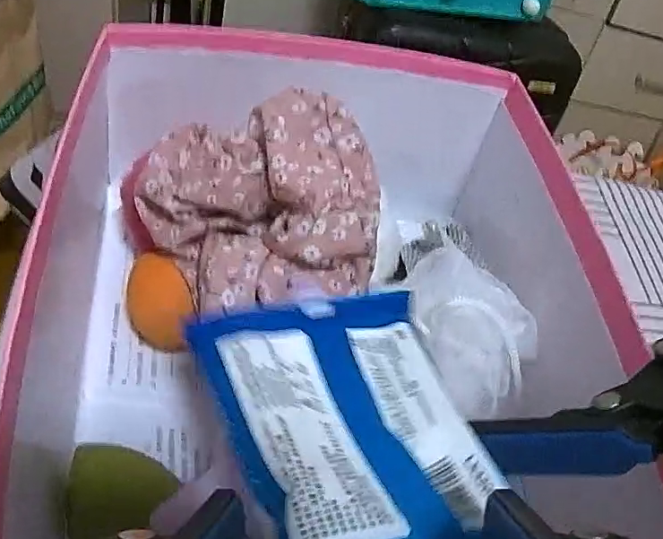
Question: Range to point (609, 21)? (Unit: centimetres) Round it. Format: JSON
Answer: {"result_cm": 111}

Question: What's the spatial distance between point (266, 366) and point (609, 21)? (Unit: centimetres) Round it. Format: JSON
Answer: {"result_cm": 117}

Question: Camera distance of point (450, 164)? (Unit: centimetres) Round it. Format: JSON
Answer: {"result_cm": 36}

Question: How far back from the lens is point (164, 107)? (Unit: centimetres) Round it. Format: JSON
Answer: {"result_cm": 32}

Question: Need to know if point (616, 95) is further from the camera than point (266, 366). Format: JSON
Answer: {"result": true}

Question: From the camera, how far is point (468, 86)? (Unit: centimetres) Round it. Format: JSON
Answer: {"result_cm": 32}

